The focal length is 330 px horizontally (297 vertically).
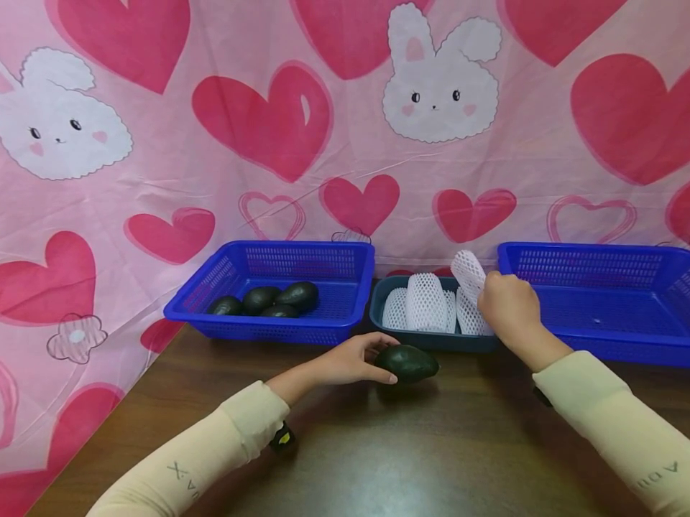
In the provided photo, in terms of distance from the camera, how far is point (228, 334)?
2.028 feet

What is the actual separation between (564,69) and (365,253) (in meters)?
0.463

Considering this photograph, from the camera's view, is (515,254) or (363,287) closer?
(363,287)

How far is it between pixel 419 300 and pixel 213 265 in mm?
425

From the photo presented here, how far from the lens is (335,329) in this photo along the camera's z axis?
1.854ft

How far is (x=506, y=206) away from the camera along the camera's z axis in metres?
0.615

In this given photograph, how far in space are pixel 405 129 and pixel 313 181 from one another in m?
0.204

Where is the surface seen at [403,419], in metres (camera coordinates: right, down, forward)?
(0.087, 0.262, 0.487)

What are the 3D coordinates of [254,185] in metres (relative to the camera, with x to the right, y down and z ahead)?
(-0.185, -0.167, 0.693)

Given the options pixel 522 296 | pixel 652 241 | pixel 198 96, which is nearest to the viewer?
pixel 522 296

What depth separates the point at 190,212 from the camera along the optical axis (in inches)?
26.02

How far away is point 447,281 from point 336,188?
1.035ft

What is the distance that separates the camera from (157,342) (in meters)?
0.698

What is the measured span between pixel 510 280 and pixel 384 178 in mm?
304

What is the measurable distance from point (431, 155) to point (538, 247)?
301mm

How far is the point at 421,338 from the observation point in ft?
1.874

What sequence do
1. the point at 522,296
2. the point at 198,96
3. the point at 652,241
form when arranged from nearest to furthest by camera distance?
1. the point at 522,296
2. the point at 198,96
3. the point at 652,241

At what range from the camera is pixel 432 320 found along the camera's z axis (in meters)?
0.569

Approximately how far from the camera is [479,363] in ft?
1.764

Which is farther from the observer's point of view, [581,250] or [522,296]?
[581,250]

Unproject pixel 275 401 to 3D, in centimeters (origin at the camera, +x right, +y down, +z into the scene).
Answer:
(-8.2, 18.7, 39.9)

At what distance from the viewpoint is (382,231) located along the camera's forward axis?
0.697 m
